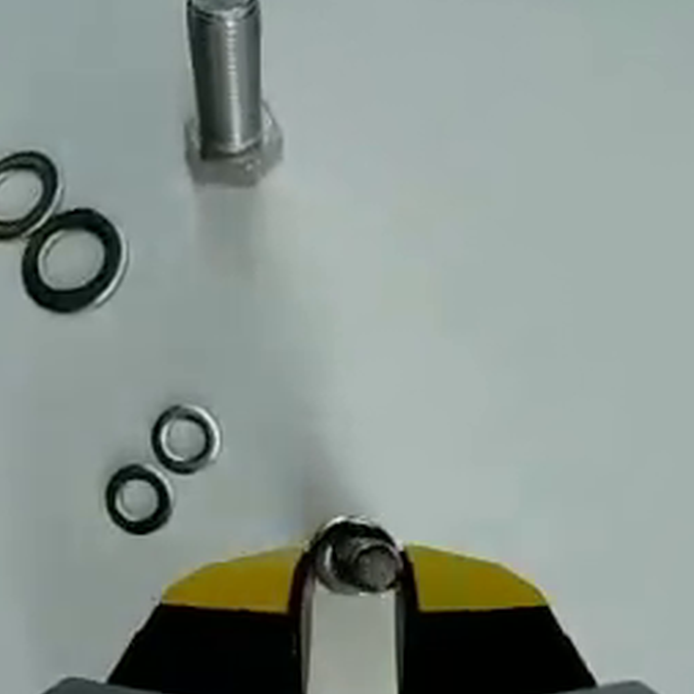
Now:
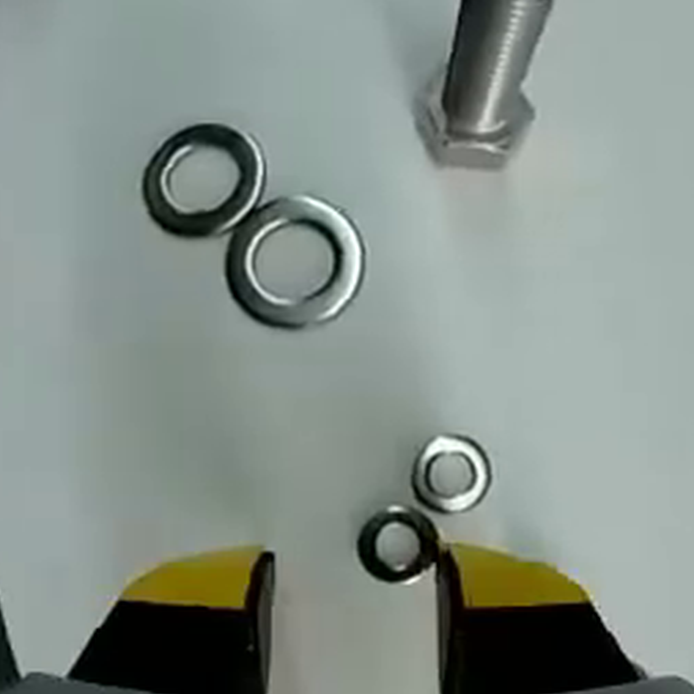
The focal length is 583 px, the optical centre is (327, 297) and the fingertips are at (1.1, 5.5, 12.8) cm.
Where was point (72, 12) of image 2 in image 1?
out of view
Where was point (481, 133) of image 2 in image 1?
[231, 151]
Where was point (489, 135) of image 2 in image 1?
[239, 153]
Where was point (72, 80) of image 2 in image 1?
out of view
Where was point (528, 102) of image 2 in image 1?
[273, 123]
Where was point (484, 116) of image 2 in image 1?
[232, 136]
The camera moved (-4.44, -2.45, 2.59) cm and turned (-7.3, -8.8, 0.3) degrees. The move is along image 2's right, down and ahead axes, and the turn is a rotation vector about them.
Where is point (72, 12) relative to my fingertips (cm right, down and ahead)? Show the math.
Match in image 1: out of view, so can't triangulate
Depth by eye ≈ 19.0 cm
Right of the camera ≈ -9.9 cm
Down from the camera ≈ -11.0 cm
Offset = (right, down, depth) - fingertips = (-9.9, -11.0, 19.0) - (1.1, 5.5, 12.8) = (-11.0, -16.5, 6.2) cm
If I closed now, would that point be between the fingertips? no
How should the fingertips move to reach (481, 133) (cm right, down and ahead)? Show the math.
Match in image 1: (231, 151)
Lens distortion: too large to triangulate
Depth by eye ≈ 14.9 cm
Right of the camera ≈ 4.1 cm
Down from the camera ≈ -4.4 cm
Offset = (right, down, depth) - fingertips = (4.1, -4.4, 14.9) - (1.1, 5.5, 12.8) = (3.0, -9.9, 2.1) cm
If I closed now, would that point be between the fingertips? no
